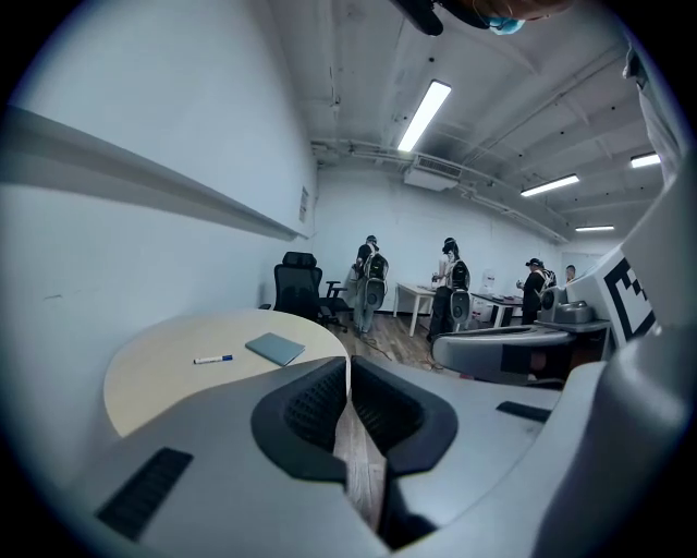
The point at (x=325, y=315) vs the point at (x=358, y=222), which is nearer the lens? The point at (x=325, y=315)
How far from the camera would you say the point at (x=296, y=277) is? Measure in metres. 1.80 m
How far is the point at (x=358, y=222) from the point at (x=325, y=143)? Measure in metres. 1.68 m
distance camera the point at (x=273, y=232)
Measure in metres. 2.00 m
what is distance between the point at (x=296, y=277) and the point at (x=345, y=145)
Measure in metres. 2.46 m
